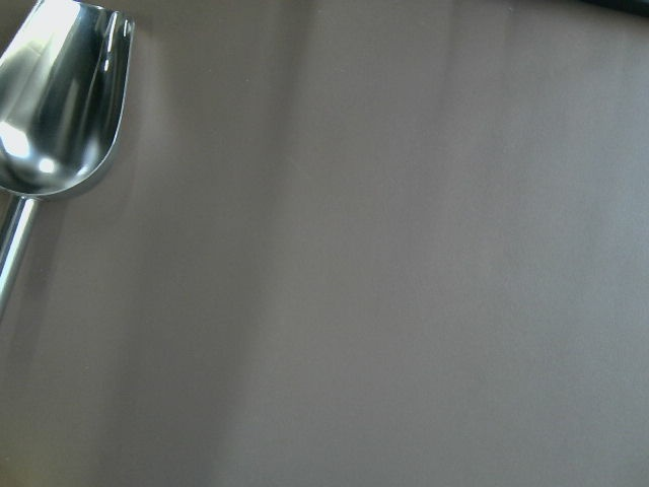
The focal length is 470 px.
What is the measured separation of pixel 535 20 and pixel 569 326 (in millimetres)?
218

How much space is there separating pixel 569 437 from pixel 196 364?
273 mm

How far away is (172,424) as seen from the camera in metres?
0.342

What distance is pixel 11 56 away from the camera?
32.8 cm

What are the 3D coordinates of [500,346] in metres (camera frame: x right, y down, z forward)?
(0.125, 0.075, 0.335)

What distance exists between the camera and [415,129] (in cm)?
33.6

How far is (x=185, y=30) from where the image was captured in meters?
0.339

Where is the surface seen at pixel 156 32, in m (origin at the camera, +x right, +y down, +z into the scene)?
(-0.122, -0.151, 0.339)

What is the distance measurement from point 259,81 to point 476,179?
170 mm

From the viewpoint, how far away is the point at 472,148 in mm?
334

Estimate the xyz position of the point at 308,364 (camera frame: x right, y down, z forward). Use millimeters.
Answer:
(-12, 89, 339)

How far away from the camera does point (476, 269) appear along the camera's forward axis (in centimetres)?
33.5

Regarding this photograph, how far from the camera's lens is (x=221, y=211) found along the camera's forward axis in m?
0.340

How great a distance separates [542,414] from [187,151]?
0.317 m

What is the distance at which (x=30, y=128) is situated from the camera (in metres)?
0.328

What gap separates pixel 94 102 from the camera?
0.332m

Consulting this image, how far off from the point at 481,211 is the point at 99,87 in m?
0.285

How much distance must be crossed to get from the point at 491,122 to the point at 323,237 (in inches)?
5.70
